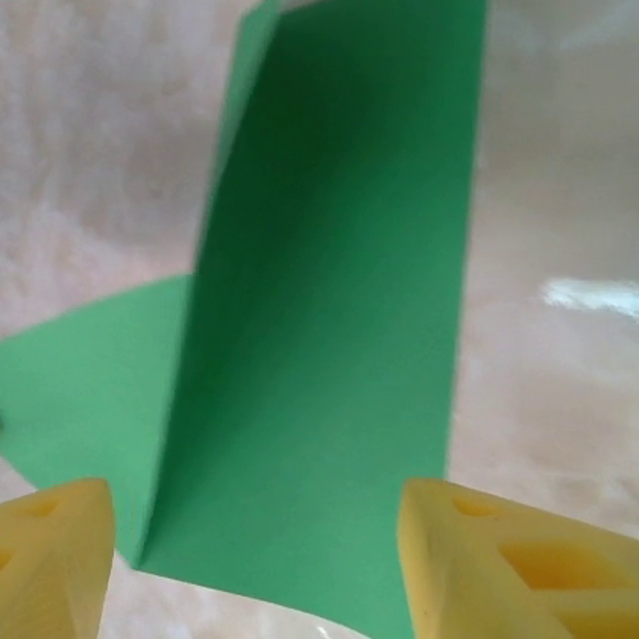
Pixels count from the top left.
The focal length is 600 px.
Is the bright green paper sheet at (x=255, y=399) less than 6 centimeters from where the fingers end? No.
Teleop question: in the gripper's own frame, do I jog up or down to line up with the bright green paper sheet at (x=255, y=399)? Down.
